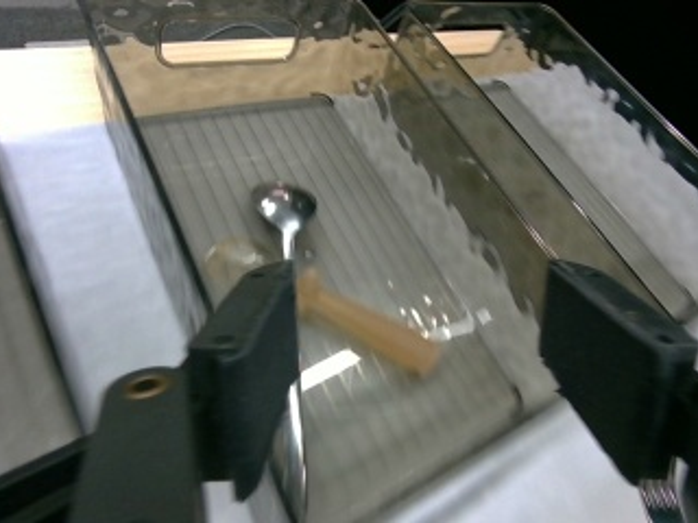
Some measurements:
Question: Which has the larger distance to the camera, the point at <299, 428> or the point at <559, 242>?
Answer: The point at <559, 242>

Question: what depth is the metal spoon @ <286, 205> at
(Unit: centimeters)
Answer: 27.1 cm

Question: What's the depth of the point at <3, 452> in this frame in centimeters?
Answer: 18.4 cm

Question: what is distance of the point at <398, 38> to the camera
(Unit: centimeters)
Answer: 31.9 cm

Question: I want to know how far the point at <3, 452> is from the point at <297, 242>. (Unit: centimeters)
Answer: 15.6 cm

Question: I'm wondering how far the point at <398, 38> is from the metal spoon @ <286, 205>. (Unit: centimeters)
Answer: 14.7 cm

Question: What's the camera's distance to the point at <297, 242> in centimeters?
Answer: 27.2 cm

